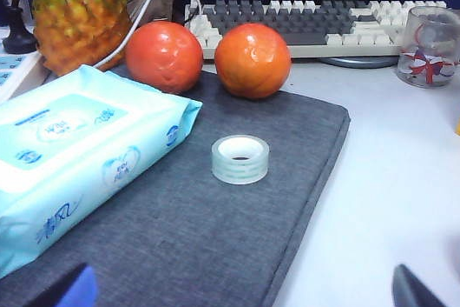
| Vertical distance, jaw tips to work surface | 0.15 m. |
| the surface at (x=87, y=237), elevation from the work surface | 0.03 m. |
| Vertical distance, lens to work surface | 0.23 m. |
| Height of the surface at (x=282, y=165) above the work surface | 0.02 m. |
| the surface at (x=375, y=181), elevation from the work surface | 0.00 m. |
